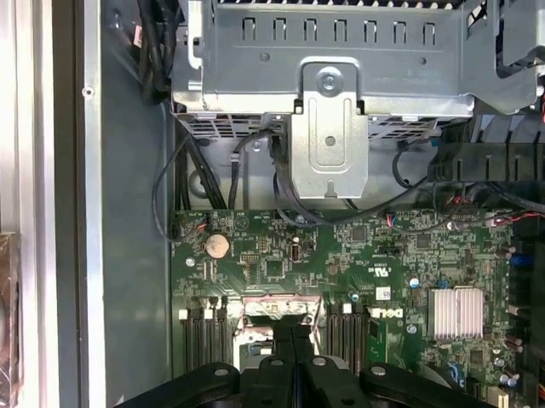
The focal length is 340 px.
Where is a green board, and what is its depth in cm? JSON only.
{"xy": [360, 263], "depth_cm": 29.6}
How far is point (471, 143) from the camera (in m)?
0.221
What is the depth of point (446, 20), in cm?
21.2
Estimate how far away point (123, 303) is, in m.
0.179
